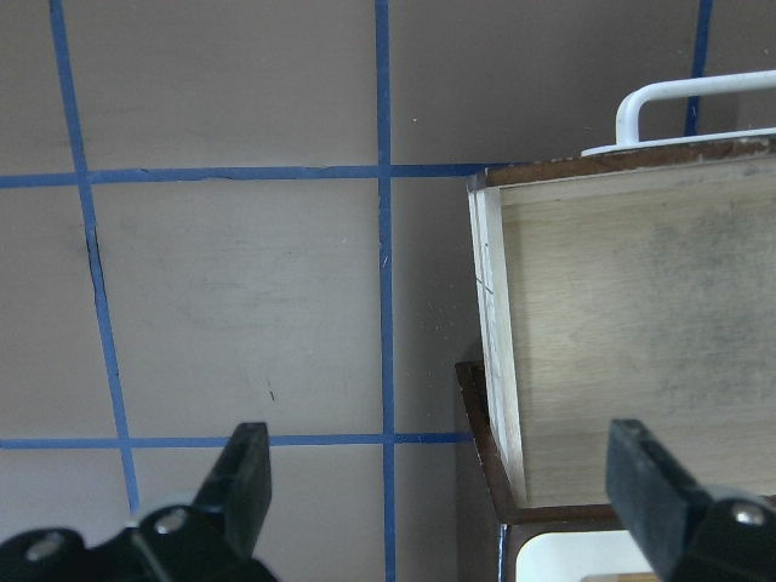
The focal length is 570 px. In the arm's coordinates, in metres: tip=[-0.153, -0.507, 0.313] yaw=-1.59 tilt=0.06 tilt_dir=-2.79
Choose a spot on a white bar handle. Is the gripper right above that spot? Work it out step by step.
White bar handle: at (667, 87)
Going straight down, the gripper lands at: (411, 236)
Gap right in the image ≈ 0.132 m
Gap up in the image ≈ 0.102 m
Image right, in the arm's axes = (cos(yaw), sin(yaw)) = (cos(-1.59), sin(-1.59)) = (-0.019, -1.000)
Image up, in the arm's axes = (-sin(yaw), cos(yaw)) = (1.000, -0.019)
Move = gap right · image right + gap up · image up = 0.132 · (-0.019, -1.000) + 0.102 · (1.000, -0.019) = (0.099, -0.134) m
Target = tip + move = (-0.153, -0.507) + (0.099, -0.134) = (-0.054, -0.641) m
Distance to move = √(0.099² + (-0.134)²) = 0.167 m
Lined up (within 0.02 m)? 0.167 ≥ 0.02, so no
